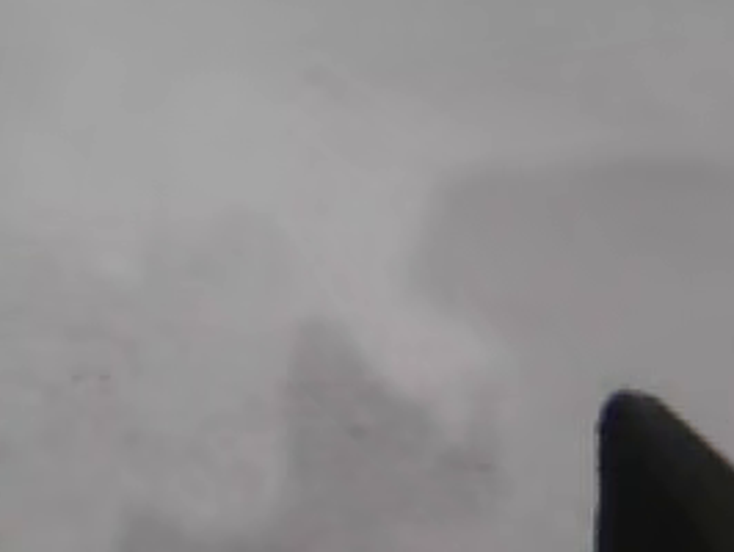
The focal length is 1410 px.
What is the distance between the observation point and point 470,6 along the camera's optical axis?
272 mm

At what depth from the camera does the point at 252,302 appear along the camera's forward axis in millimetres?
276

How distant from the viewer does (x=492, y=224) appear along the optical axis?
267mm

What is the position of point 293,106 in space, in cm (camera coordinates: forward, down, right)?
(27.8, -3.4, -1.4)

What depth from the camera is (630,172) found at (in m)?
0.262

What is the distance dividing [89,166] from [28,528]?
72 millimetres

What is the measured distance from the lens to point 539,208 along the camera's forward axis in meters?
0.265

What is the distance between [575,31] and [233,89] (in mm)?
69

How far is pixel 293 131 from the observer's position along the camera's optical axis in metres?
0.278

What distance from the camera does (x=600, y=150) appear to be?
10.38 inches

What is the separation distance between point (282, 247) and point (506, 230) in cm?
4.4

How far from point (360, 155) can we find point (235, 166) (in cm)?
2.6

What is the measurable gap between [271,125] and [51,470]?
0.081 m

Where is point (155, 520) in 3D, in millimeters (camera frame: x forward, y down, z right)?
(277, 47, -41)

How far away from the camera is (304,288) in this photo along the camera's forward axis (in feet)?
0.900

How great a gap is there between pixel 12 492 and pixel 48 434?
0.044 ft

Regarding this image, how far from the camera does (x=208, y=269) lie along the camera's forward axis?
11.00 inches

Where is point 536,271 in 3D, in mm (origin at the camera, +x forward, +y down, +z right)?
(264, -1, 31)
